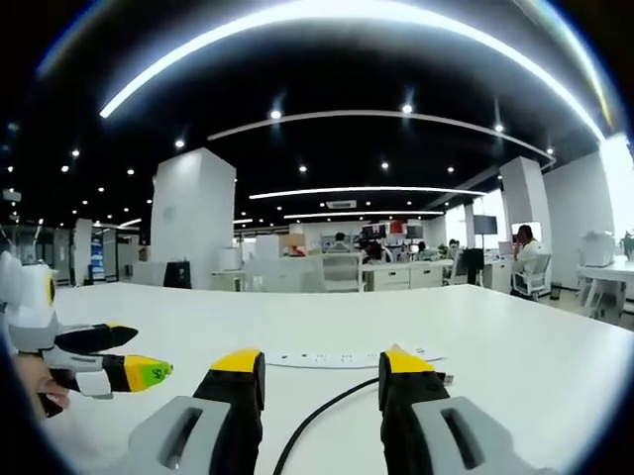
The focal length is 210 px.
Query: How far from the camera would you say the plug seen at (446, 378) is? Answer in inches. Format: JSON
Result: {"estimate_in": 7.8}
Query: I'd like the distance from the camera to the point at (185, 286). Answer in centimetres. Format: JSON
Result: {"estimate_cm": 228.3}
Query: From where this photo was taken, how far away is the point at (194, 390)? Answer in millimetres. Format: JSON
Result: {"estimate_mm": 203}
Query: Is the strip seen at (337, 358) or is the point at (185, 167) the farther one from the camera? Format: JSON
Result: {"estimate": "point at (185, 167)"}
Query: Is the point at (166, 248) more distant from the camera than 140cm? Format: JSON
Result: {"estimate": true}
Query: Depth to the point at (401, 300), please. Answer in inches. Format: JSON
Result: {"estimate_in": 27.6}
